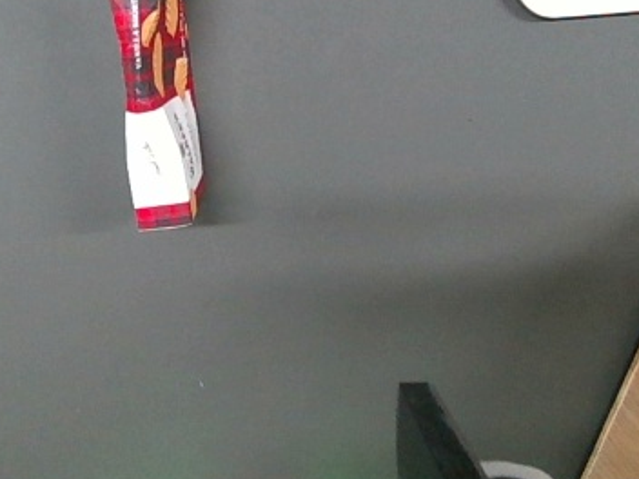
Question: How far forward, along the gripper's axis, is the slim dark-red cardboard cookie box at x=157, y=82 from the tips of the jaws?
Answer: 36.7 centimeters.

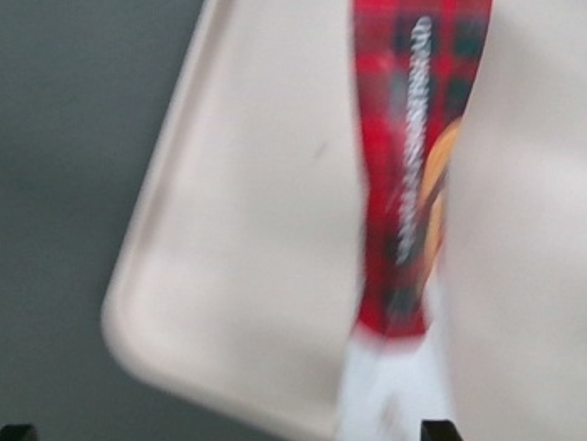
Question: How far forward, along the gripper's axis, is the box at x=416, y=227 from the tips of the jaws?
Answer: 9.1 centimeters.

